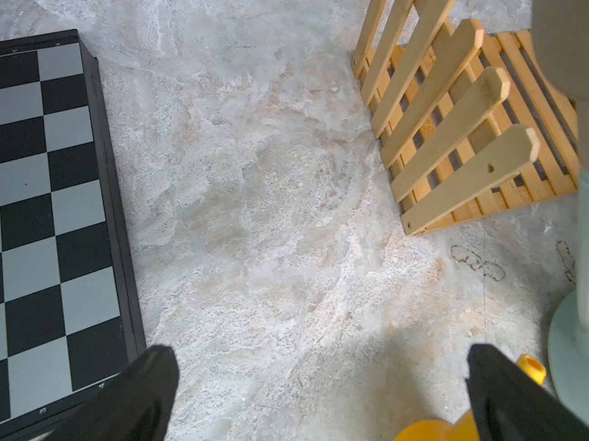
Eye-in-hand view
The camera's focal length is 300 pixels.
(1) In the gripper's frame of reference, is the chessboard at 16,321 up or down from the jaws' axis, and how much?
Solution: 0.087m down.
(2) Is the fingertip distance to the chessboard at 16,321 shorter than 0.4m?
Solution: Yes.
